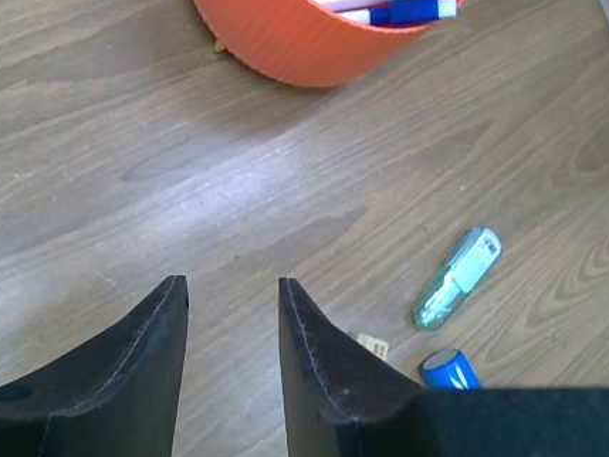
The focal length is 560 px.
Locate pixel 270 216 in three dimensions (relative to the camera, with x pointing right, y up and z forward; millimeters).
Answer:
(-21, 7, 328)

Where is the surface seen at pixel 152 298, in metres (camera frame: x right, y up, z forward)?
(-0.035, -0.016, 0.124)

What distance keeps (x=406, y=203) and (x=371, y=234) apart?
36mm

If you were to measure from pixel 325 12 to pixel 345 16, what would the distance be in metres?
0.034

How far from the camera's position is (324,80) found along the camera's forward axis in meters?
0.318

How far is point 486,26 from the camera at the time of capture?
0.437 metres

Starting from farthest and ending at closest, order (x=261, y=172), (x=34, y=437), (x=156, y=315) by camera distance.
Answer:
1. (x=261, y=172)
2. (x=156, y=315)
3. (x=34, y=437)

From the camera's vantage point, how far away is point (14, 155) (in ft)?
0.883

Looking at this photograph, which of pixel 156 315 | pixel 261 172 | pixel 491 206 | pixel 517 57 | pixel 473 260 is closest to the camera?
pixel 156 315

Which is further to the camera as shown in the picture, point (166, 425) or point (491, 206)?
point (491, 206)

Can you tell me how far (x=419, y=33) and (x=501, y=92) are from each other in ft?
0.572

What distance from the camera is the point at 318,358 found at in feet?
0.298

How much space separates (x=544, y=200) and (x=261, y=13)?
27.3cm

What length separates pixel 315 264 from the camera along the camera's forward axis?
0.337 metres

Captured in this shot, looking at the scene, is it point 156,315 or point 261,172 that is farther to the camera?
point 261,172

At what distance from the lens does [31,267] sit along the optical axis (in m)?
0.265

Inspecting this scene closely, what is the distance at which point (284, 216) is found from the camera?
1.090ft

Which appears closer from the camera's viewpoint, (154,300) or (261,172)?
(154,300)

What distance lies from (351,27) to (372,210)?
0.435 feet

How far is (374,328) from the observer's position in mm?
348

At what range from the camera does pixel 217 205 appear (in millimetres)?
314

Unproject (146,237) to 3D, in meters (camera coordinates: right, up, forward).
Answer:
(-0.085, -0.005, 0.293)
